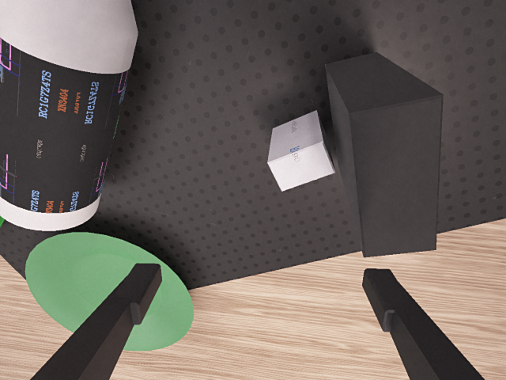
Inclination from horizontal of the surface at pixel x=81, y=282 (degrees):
0°
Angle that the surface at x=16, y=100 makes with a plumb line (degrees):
85°
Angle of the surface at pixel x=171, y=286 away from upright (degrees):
69°
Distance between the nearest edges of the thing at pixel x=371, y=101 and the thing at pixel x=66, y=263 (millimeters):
154 millimeters
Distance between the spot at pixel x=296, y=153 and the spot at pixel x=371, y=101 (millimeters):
54 millimeters
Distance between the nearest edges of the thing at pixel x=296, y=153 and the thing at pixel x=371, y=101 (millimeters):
5 millimeters
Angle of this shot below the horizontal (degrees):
58°
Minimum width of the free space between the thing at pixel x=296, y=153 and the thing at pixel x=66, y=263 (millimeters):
130 millimeters
